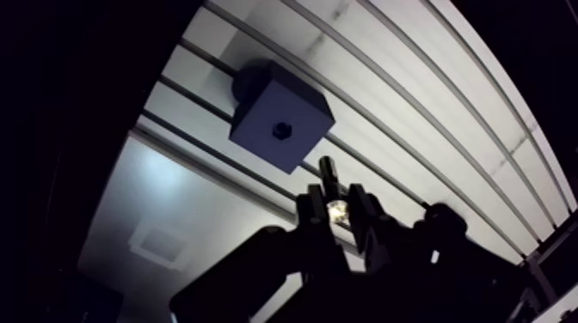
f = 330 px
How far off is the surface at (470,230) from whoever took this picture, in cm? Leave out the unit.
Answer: 50.6
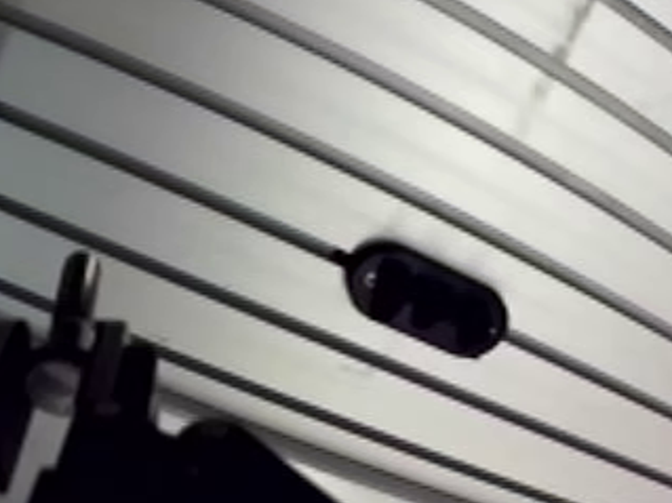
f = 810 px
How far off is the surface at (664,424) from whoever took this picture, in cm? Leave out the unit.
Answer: 54.0
